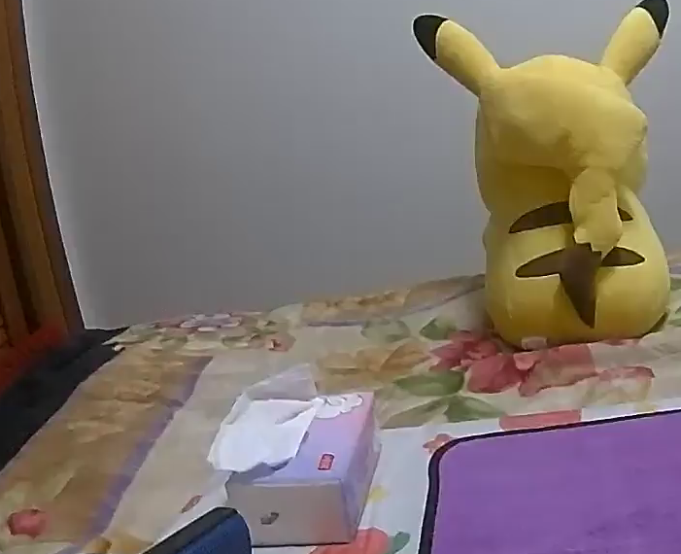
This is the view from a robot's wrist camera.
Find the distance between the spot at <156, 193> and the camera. 198 cm.
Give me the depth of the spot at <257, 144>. 190 cm.
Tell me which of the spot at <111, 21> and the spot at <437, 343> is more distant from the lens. The spot at <111, 21>.
